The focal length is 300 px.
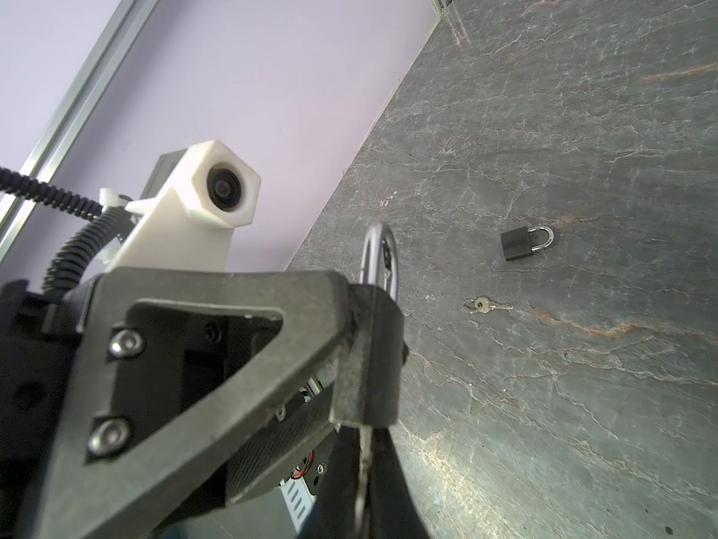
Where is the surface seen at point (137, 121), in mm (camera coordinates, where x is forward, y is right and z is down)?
(455, -338, -211)

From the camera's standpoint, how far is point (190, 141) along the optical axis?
1.641 ft

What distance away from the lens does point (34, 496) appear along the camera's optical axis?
0.07 meters

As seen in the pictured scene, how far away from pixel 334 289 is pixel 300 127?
0.59 metres

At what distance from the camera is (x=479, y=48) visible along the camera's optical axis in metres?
0.50

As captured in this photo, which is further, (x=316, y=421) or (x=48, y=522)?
(x=316, y=421)

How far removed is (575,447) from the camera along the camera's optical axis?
25.8 cm

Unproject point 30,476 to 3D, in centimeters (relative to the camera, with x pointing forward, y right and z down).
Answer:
(7.5, -7.9, 4.7)

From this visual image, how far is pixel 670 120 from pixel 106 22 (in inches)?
26.69

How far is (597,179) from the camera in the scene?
315 millimetres

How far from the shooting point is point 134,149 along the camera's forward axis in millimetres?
466

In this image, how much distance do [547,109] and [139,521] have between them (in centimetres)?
49.2

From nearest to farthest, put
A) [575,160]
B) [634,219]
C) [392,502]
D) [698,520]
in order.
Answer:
[392,502] → [698,520] → [634,219] → [575,160]

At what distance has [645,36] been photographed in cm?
33.4

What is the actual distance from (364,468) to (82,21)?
1.945 feet

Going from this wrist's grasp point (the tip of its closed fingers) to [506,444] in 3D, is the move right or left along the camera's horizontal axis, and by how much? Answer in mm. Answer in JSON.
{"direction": "right", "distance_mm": 140}

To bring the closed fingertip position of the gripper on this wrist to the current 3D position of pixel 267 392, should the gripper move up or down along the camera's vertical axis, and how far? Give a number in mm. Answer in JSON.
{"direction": "up", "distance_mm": 23}

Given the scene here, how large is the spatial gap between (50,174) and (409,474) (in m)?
0.59

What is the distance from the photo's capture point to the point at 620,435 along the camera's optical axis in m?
0.24

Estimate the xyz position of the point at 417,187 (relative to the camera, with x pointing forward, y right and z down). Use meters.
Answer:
(0.480, 0.093, -0.124)

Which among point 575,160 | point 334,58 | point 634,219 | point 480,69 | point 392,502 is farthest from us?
point 334,58

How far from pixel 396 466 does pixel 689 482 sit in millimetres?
280

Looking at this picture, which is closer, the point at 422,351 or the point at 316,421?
the point at 316,421

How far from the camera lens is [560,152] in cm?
35.1

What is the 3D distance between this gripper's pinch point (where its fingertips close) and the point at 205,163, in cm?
12.0

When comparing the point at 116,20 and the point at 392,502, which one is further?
the point at 116,20

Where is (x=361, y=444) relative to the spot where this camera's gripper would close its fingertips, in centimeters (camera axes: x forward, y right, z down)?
(-2.9, 0.1, -1.2)
